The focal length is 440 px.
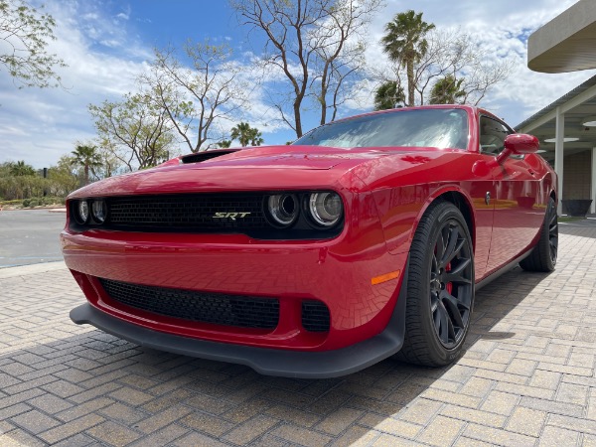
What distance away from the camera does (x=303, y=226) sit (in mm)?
1684

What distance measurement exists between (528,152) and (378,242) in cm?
189

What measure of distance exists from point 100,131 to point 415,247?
3232 cm

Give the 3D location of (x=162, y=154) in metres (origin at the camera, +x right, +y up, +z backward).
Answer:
(-10.21, 5.20, -33.00)

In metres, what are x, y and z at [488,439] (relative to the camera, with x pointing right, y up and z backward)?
(0.68, -0.78, -1.58)

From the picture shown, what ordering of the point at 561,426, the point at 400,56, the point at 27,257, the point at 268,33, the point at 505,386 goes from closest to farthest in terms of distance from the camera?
the point at 561,426, the point at 505,386, the point at 27,257, the point at 268,33, the point at 400,56

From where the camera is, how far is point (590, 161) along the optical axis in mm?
27109

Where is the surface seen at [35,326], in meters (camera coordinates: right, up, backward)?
(-1.96, -0.77, -3.27)

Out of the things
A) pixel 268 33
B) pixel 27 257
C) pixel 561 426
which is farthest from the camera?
pixel 268 33

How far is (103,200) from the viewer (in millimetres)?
2283

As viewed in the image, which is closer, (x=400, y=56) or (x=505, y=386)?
(x=505, y=386)

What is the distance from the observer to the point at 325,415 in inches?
70.1

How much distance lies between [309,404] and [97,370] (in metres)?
1.22

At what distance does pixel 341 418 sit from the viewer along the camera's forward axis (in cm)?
175

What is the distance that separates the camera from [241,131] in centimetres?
4109

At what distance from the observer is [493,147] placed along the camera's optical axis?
10.6ft

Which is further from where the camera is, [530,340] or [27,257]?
[27,257]

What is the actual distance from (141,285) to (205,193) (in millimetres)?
627

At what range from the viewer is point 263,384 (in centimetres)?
208

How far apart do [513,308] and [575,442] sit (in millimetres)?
1975

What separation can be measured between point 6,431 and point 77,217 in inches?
47.2

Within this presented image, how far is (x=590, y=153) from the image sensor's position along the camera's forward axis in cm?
2692

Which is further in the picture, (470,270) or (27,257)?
(27,257)
